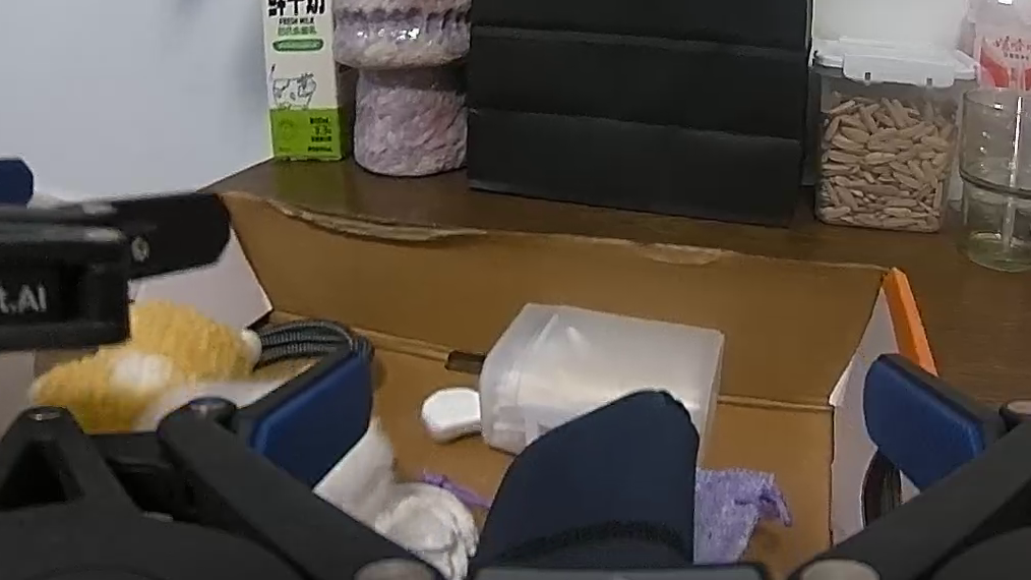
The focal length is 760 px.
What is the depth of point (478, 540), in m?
0.201
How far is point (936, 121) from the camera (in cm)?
49.4
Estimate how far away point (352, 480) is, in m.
0.181
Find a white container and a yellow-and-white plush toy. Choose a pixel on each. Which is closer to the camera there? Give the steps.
White container: at (554, 365), depth ~ 27.5 cm
Yellow-and-white plush toy: at (175, 346), depth ~ 21.0 cm
Depths: 21.0 < 27.5
Closer to the camera: yellow-and-white plush toy
